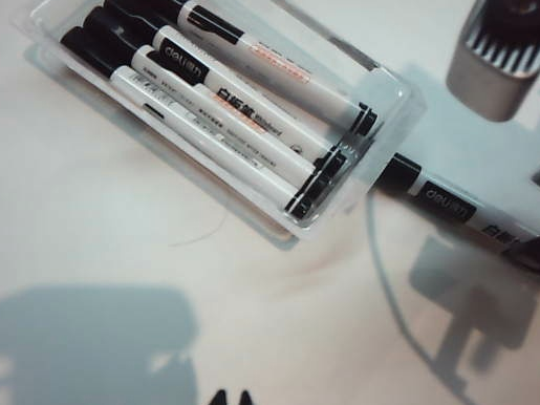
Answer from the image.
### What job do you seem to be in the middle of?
Probably packing markers into a clear tray, or taking them out

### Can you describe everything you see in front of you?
A clear plastic tray holding several white markers with black caps sits on a pale surface near the top of the view. Another similar marker lies outside the tray on the right, beneath a grey ribbed object at the upper right edge. Soft shadows fall across the surface at the lower left and right.

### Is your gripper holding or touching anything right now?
A dark part at the right edge seems to touch the marker outside the tray, but I can't tell whether it is my gripper.

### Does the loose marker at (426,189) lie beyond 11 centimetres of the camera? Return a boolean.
true

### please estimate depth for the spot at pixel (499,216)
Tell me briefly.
The camera is 23.5 centimetres from the spot at pixel (499,216).

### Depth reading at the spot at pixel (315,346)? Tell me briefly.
The depth is 21.4 centimetres.

